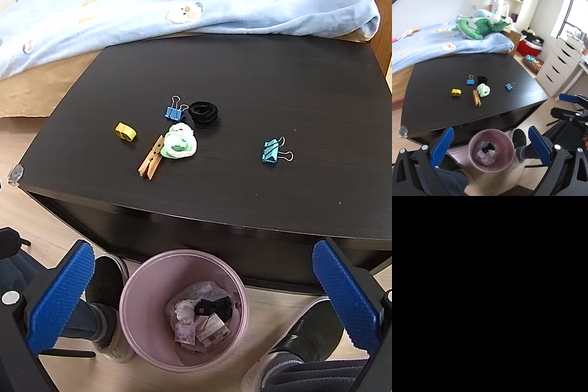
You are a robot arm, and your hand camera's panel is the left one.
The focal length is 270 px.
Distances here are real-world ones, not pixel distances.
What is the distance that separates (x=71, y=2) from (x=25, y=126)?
67.1 centimetres

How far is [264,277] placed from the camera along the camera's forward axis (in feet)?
1.713

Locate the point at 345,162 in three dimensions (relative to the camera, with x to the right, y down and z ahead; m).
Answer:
(0.168, -0.034, 0.262)

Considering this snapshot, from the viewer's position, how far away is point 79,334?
1.332 ft

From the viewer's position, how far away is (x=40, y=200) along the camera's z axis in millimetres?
433

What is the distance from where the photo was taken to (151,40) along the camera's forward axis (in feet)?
1.652

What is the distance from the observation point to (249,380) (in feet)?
1.427

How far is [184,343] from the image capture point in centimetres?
51.3

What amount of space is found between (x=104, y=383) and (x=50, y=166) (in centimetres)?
55.0

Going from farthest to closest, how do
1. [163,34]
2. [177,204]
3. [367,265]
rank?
1. [163,34]
2. [367,265]
3. [177,204]

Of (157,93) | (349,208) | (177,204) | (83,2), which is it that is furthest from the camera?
(83,2)

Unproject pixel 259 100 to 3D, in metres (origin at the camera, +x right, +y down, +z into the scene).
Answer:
(0.088, -0.130, 0.338)

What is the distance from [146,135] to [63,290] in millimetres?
290

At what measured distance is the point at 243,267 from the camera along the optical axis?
0.490 m

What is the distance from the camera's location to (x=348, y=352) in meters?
0.451

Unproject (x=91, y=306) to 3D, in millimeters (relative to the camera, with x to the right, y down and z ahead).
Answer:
(-214, 234, 485)

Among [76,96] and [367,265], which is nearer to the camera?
[367,265]

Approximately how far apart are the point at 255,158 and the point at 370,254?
7.81 inches

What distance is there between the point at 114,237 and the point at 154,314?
0.610 ft

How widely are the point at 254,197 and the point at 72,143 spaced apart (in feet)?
0.948

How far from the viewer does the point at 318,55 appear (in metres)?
0.368

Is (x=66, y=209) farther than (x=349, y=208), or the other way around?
(x=66, y=209)

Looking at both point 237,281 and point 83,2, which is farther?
point 83,2
